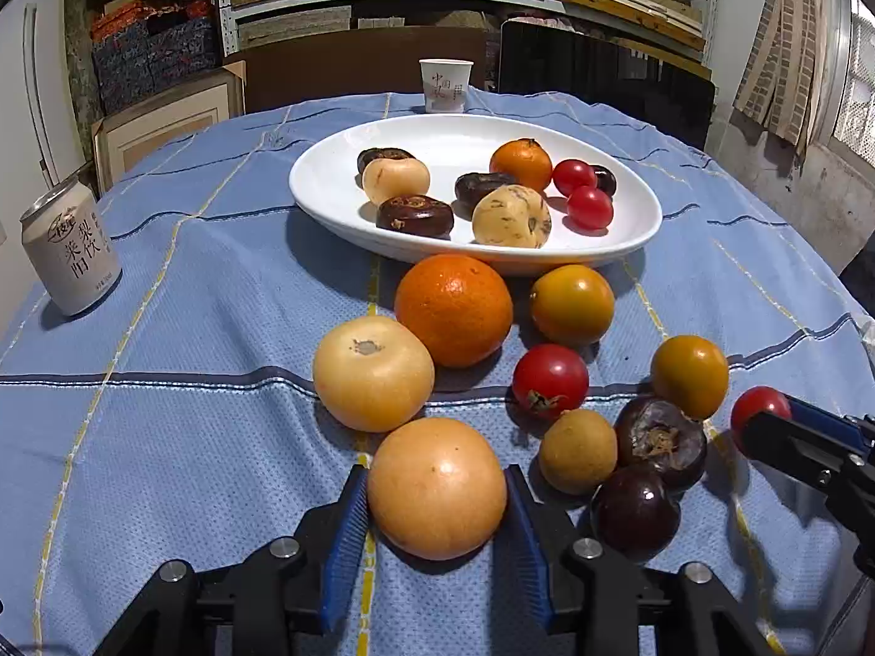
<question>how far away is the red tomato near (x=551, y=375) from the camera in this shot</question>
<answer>~13.1 centimetres</answer>
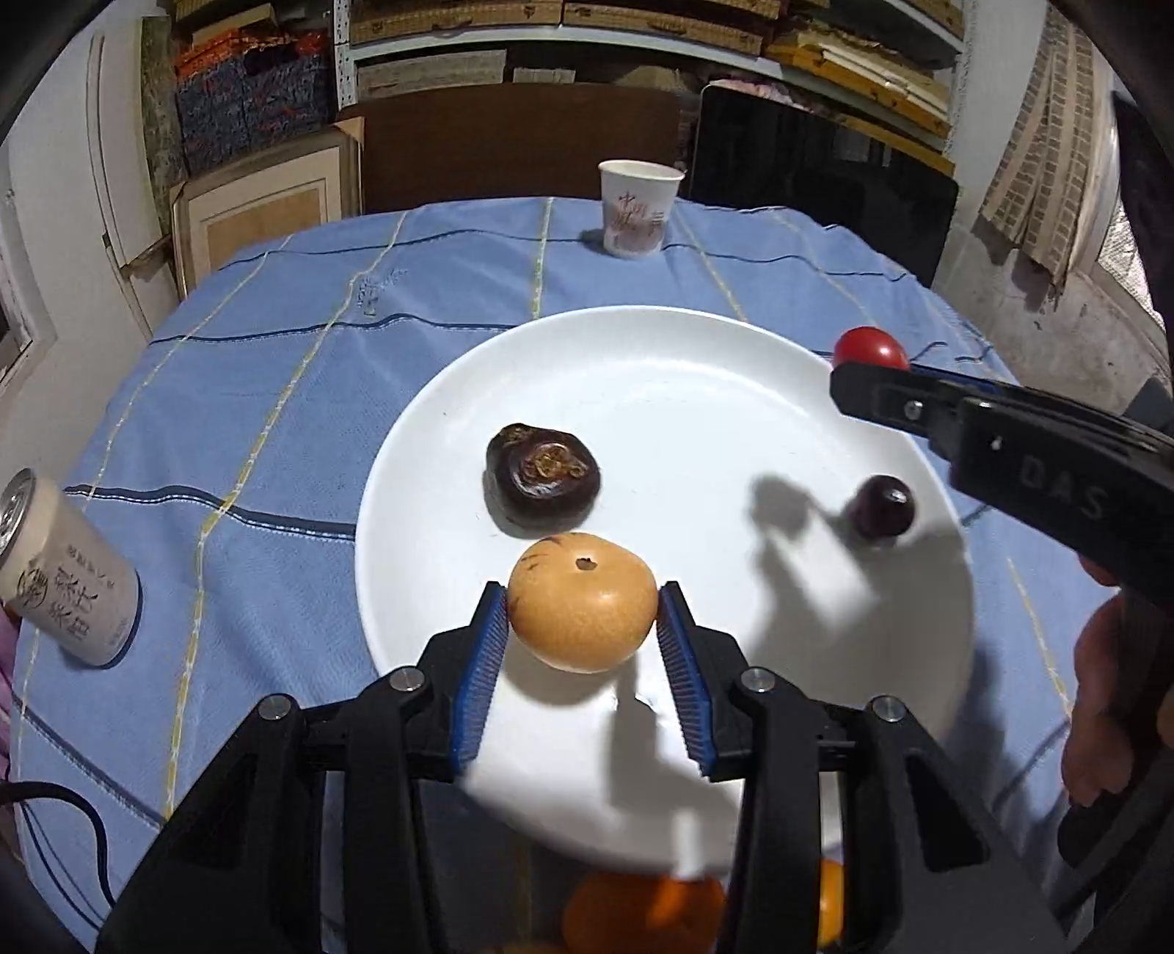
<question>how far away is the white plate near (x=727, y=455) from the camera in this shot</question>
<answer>~21.1 centimetres</answer>
